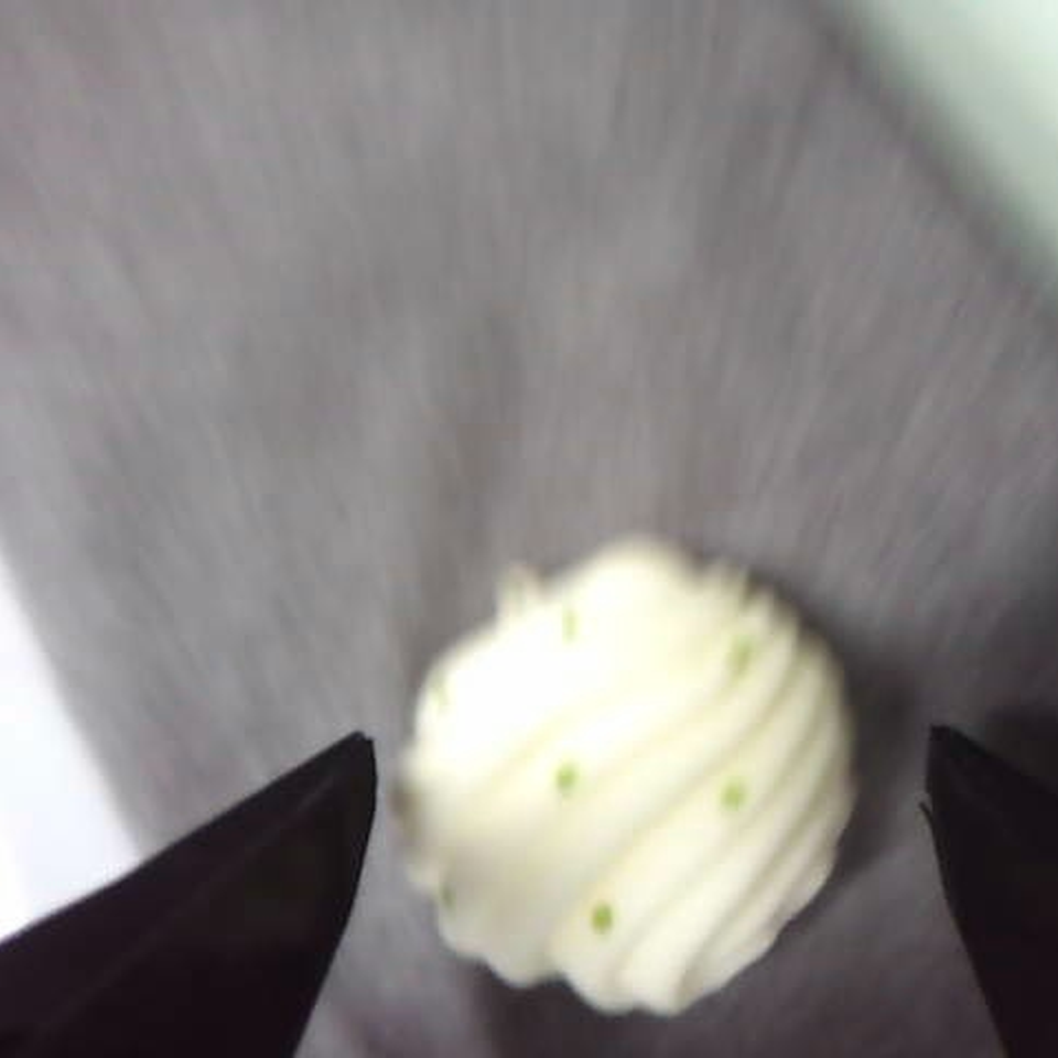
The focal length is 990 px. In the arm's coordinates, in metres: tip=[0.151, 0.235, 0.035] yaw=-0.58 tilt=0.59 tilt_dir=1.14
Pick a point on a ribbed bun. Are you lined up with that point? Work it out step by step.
Ribbed bun: pixel (629, 772)
Where the gripper would land: (658, 764)
Gap right in the picture ≈ -0.002 m
Gap up in the picture ≈ 0.000 m
Picture right, in the arm's axes = (cos(yaw), sin(yaw)) = (cos(-0.58), sin(-0.58)) = (0.836, -0.548)
Picture up, in the arm's axes = (-sin(yaw), cos(yaw)) = (0.548, 0.836)
Move = gap right × picture right + gap up × picture up = -0.002 × (0.836, -0.548) + 0.000 × (0.548, 0.836) = (-0.002, 0.001) m
Target = tip + move = (0.151, 0.235) + (-0.002, 0.001) = (0.149, 0.236) m
Length of the move = √((-0.002)² + 0.001²) = 0.002 m
Lined up (within 0.02 m)? 0.002 < 0.02, so yes
